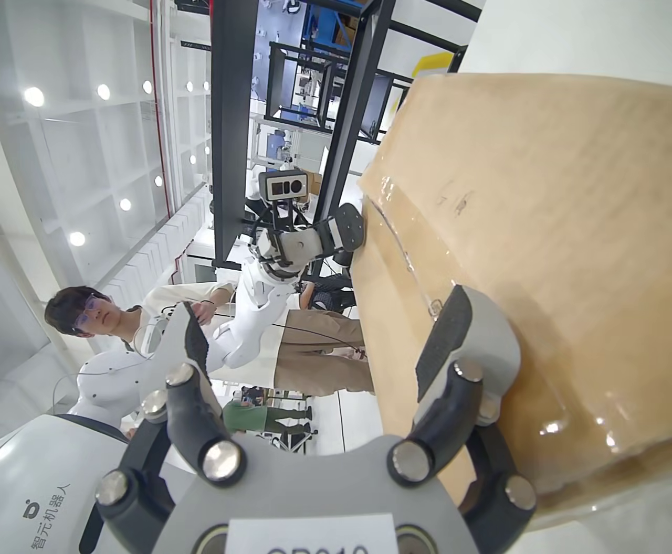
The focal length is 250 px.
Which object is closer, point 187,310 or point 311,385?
point 187,310

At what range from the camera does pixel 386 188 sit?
0.258 m

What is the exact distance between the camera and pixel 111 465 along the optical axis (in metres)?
0.354

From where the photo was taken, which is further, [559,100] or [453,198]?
[453,198]

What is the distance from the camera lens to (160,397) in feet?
0.246

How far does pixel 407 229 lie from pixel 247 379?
2.966 feet

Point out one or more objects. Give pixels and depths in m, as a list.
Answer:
- box (525, 211): 0.107 m

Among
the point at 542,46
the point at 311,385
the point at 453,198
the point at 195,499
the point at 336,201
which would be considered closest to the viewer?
the point at 195,499

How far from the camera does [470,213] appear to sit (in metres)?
0.134

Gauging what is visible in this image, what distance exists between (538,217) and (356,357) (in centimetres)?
107.4

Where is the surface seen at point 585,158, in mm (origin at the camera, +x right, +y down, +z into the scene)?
(97, -44, 85)

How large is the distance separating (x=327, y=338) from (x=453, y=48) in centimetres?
113.5

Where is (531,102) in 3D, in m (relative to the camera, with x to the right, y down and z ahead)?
(0.098, -0.083, 0.110)

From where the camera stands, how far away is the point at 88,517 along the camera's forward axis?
11.54 inches

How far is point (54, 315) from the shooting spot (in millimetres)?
838

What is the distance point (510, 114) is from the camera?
121 mm

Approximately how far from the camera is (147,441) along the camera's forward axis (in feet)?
0.229
